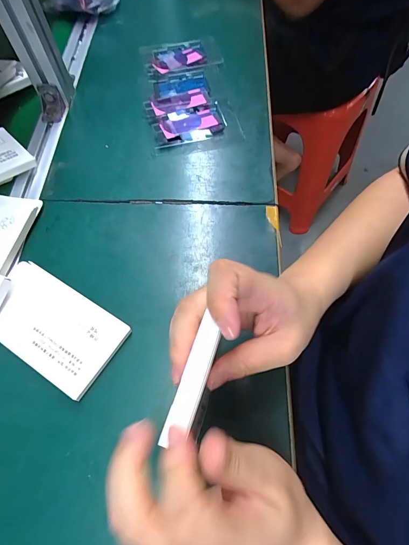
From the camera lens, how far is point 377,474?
0.203 metres

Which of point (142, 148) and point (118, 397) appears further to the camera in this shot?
point (142, 148)

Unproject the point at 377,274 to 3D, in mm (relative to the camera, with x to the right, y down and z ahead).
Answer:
(133, 1, 250)

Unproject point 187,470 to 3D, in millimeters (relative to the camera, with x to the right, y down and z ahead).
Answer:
(-8, 87, 137)

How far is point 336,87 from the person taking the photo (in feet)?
2.561

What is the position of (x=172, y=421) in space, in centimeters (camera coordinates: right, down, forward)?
(-1.7, 7.7, 16.1)

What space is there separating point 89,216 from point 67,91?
23.0 cm

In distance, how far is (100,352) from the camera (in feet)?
0.983

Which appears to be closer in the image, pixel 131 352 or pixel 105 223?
pixel 131 352

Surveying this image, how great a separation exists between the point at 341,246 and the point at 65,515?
1.078ft

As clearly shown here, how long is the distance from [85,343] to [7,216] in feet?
0.623

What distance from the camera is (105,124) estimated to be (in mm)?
463

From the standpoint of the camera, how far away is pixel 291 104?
2.653ft

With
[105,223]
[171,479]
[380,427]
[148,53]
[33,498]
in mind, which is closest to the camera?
[171,479]

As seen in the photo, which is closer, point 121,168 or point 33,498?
point 33,498

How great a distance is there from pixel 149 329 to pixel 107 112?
13.67 inches

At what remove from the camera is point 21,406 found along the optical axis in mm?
289

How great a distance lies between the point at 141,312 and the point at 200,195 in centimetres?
16.7

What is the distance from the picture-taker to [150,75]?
493 millimetres

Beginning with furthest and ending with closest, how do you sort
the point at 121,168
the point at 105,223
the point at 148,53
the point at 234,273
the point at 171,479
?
the point at 148,53, the point at 121,168, the point at 105,223, the point at 234,273, the point at 171,479

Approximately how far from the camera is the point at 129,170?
41.8cm

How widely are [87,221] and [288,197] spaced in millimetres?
867

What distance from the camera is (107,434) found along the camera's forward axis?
0.279 meters
